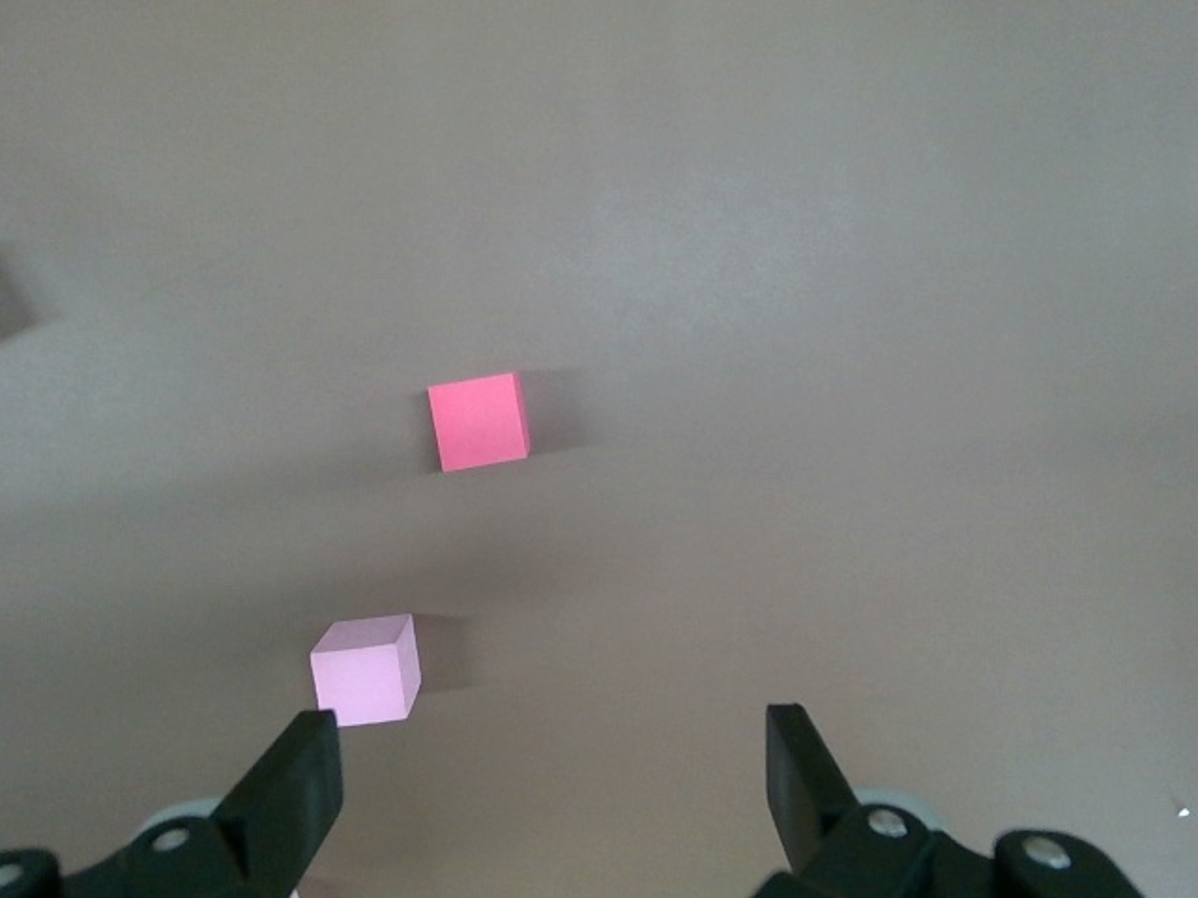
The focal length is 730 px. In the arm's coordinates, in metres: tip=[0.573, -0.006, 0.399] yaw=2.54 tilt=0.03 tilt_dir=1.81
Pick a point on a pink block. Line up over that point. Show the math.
Pink block: pixel (364, 663)
Where the gripper would land: (574, 459)
Error right in the picture ≈ -0.153 m
Error up in the picture ≈ -0.137 m
Picture right, in the arm's axes = (cos(yaw), sin(yaw)) = (cos(2.54), sin(2.54)) = (-0.824, 0.566)
Picture up, in the arm's axes = (-sin(yaw), cos(yaw)) = (-0.566, -0.824)
Move = error right * picture right + error up * picture up = -0.153 * (-0.824, 0.566) + (-0.137) * (-0.566, -0.824) = (0.204, 0.026) m
New position = tip + move = (0.573, -0.006) + (0.204, 0.026) = (0.777, 0.020) m
Length of the move = sqrt(0.204^2 + 0.026^2) = 0.206 m
Lined up before the move (within 0.02 m)? 0.206 >= 0.02, so no
